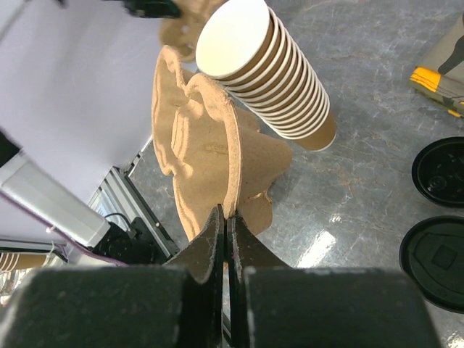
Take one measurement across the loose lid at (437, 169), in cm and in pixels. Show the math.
True size: about 8.0 cm
Edge pixels: (437, 141), (437, 203)
Apparent size = 203 - 141 = 62 px
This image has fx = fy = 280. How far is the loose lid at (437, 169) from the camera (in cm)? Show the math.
Distance = focal length * true size / apparent size = 280 * 8.0 / 62 = 36.1 cm
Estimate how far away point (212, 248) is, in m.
0.091
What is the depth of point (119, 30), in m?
0.637
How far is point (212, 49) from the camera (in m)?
0.288
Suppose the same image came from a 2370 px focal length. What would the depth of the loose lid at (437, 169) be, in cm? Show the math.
Distance = focal length * true size / apparent size = 2370 * 8.0 / 62 = 305.8 cm
